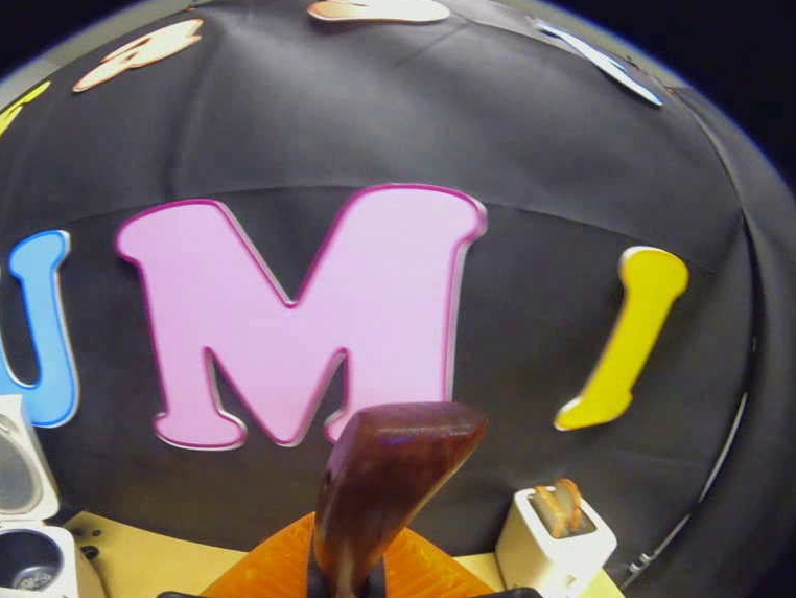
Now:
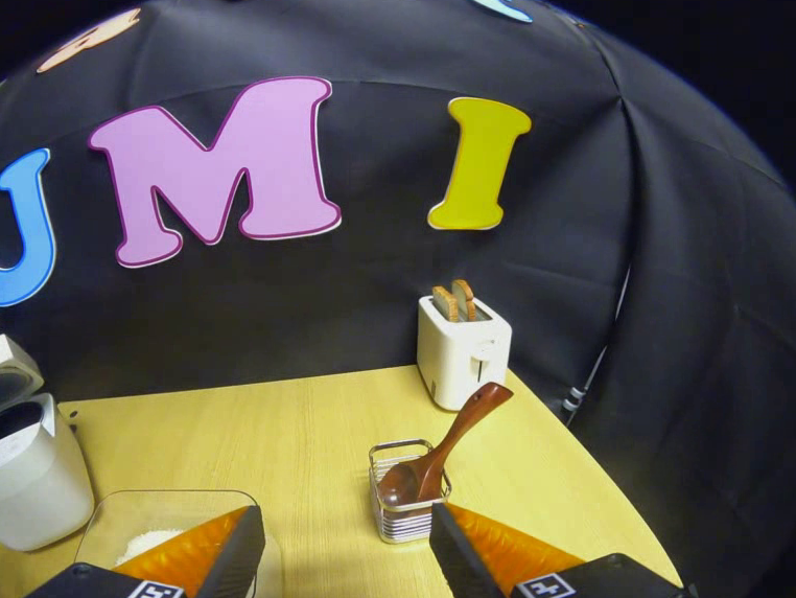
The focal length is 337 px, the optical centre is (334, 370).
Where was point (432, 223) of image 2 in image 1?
[559, 424]
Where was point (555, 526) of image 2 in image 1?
out of view
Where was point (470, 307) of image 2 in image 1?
[576, 516]
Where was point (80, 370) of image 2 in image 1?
[106, 509]
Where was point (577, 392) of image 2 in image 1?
[645, 557]
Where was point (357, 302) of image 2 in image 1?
[452, 506]
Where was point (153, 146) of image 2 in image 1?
[208, 277]
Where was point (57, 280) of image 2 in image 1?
[81, 427]
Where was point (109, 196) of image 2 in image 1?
[144, 341]
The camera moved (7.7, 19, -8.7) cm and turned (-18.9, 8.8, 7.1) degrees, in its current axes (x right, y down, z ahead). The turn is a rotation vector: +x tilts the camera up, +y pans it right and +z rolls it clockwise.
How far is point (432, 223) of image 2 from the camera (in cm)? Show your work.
Same point in image 1: (559, 424)
Lens distortion: too large to triangulate
Estimated depth ~ 50.7 cm
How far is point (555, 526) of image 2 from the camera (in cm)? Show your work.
Same point in image 1: out of view, so can't triangulate
Estimated depth ~ 31.7 cm
